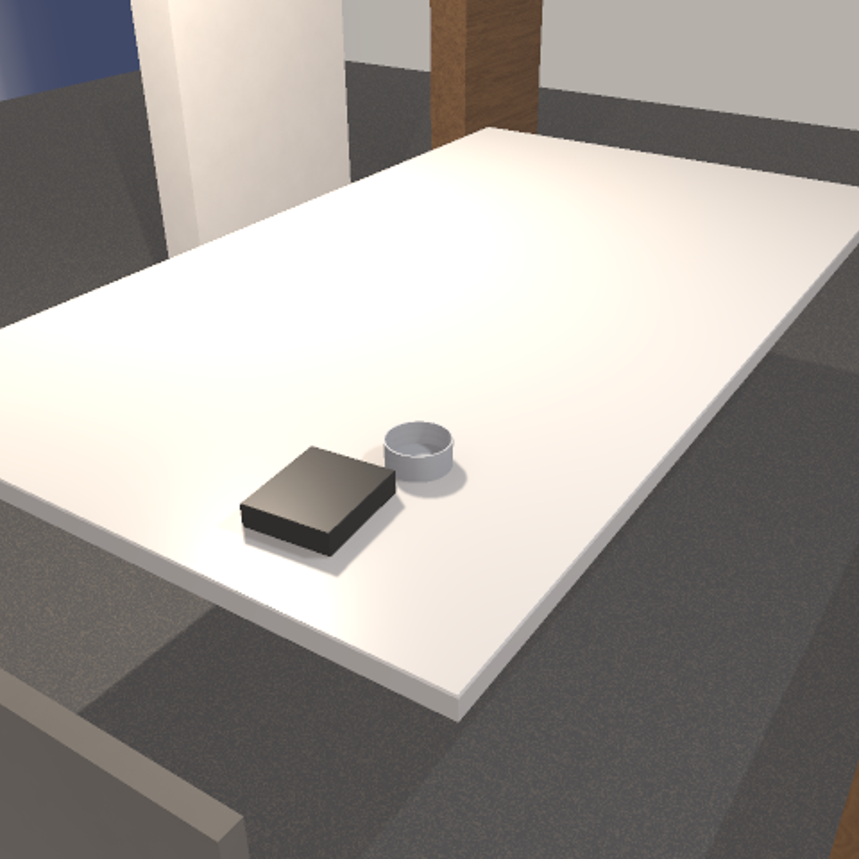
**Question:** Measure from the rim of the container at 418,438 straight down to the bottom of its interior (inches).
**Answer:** Approx. 1.1 inches

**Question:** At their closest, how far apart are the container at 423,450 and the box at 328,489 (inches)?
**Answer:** Approx. 0.9 inches

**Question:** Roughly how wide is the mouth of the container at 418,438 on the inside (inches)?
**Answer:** Approx. 2.8 inches

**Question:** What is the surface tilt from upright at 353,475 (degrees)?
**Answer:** Approx. 90 deg

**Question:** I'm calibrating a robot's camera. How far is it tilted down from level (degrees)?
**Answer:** Approx. 31 deg

